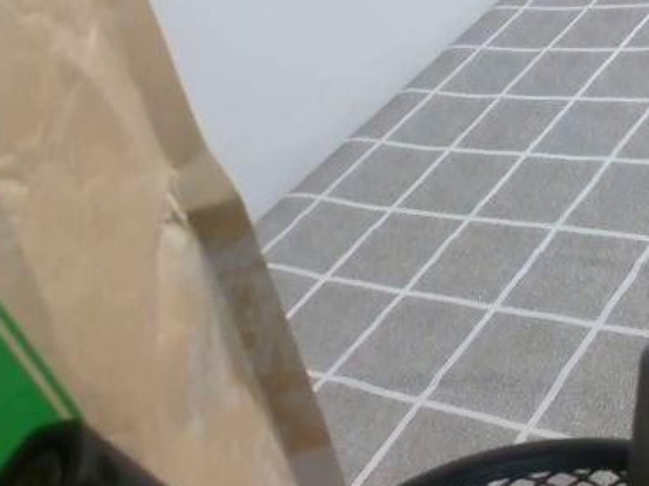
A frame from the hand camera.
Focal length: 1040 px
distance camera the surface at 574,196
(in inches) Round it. 16 in
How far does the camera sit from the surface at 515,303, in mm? 354 mm
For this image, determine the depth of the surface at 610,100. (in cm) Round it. 45 cm
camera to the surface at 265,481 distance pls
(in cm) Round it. 19 cm
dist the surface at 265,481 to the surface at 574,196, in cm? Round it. 24 cm
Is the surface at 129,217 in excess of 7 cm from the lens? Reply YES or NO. YES
